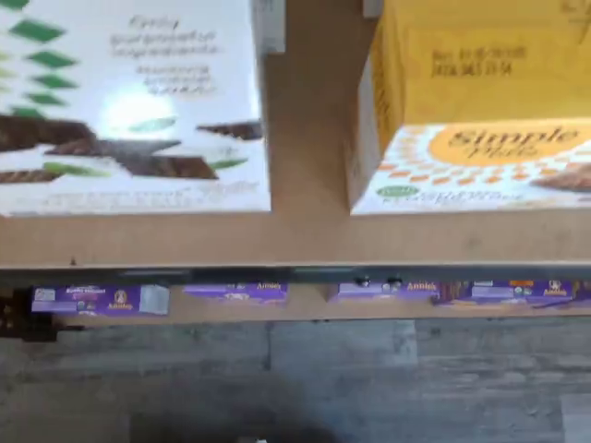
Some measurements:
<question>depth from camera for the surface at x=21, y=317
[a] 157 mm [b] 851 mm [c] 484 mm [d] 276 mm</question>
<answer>b</answer>
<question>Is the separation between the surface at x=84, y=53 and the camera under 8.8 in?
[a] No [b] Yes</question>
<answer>b</answer>
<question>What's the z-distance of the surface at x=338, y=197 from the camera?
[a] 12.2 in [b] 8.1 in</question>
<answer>a</answer>
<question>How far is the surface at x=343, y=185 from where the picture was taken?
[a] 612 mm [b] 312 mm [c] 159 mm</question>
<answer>b</answer>
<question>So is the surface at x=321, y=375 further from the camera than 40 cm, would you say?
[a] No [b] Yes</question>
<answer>b</answer>
